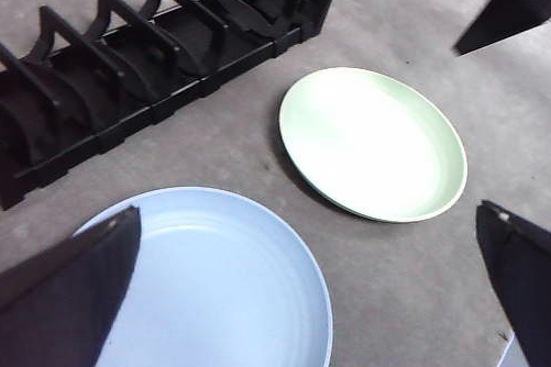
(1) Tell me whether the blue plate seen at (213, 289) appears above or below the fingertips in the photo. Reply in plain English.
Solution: In the photo, the blue plate seen at (213, 289) is below the fingertips.
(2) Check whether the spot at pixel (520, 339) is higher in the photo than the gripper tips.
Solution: No.
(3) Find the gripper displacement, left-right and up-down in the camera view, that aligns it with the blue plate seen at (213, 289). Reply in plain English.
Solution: The planar move that aligns the end effector with the blue plate seen at (213, 289) is 72 mm left and 181 mm down.
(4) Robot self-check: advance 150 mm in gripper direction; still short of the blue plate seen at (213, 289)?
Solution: Yes.
